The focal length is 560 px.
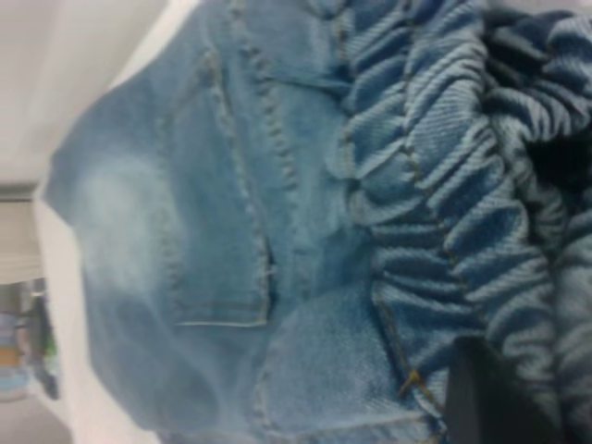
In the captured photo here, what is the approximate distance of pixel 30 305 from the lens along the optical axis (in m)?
1.737

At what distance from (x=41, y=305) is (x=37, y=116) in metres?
1.112

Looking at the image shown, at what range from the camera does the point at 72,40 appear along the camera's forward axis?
49.9 cm

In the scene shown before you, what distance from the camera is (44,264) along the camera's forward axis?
85.0cm

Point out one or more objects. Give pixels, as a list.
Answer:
- gathered waistband [434, 177]

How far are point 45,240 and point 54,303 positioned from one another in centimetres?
9.4

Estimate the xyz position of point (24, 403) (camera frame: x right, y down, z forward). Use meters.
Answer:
(-1.262, 0.840, 2.687)

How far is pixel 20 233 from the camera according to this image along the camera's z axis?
3.020 feet

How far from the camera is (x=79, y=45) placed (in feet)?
1.678

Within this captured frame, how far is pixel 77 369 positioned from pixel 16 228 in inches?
11.81

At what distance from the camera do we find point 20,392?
7.527ft

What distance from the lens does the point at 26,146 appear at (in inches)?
29.59

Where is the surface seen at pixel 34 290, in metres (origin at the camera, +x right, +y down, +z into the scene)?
(-0.744, 0.187, 1.648)

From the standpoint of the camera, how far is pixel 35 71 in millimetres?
549
